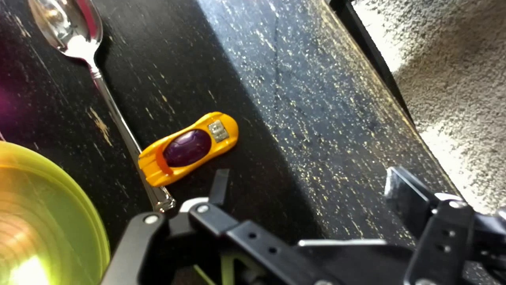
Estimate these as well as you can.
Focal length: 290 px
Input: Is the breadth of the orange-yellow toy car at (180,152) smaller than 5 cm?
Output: yes
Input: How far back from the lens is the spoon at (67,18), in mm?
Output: 204
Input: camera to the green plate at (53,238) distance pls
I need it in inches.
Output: 8.1
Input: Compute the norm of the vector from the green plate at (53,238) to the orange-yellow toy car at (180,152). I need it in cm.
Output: 11.1
